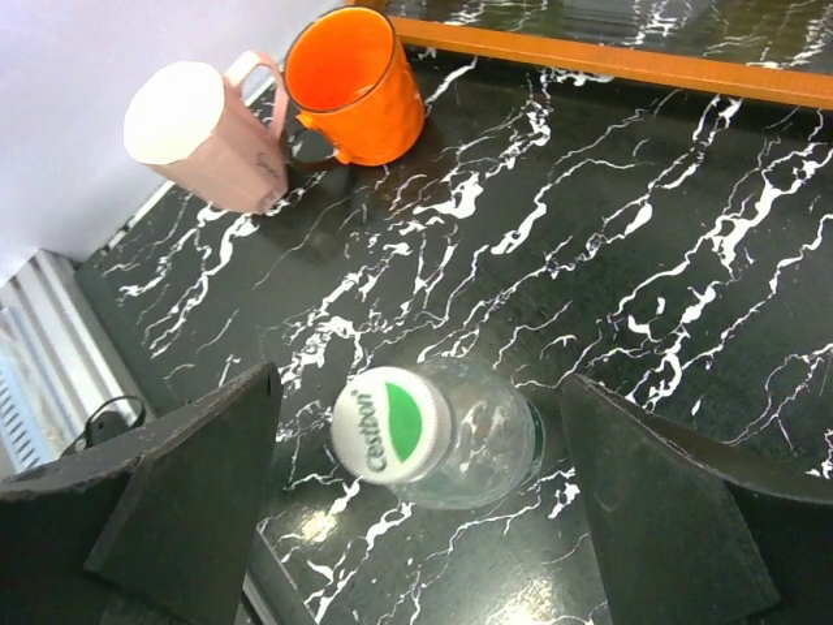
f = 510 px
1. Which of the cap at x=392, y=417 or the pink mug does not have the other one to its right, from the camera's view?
the cap
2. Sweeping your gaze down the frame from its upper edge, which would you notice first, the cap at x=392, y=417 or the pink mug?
the pink mug
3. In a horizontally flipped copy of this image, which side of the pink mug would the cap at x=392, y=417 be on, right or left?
left
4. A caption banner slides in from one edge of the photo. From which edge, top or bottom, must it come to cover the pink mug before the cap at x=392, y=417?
top
